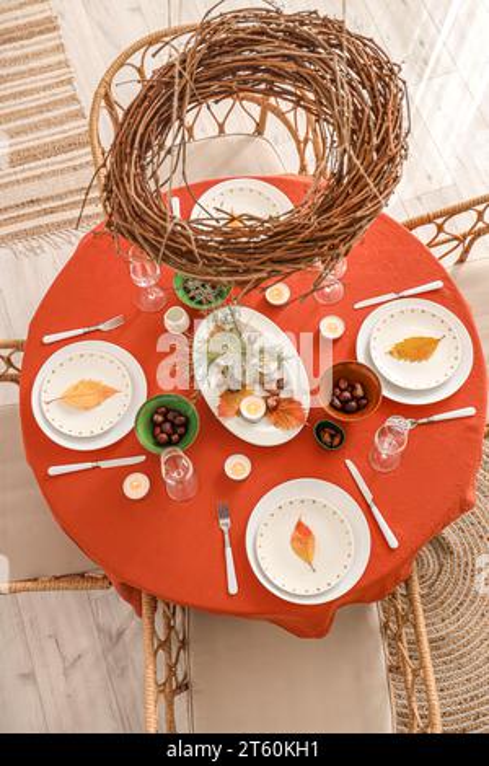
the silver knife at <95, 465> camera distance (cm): 230
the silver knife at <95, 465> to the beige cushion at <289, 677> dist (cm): 63
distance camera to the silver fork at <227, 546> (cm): 222
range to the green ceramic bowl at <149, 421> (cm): 229
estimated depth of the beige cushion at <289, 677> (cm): 235
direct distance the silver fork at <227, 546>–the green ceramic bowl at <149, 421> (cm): 32
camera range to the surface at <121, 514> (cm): 226
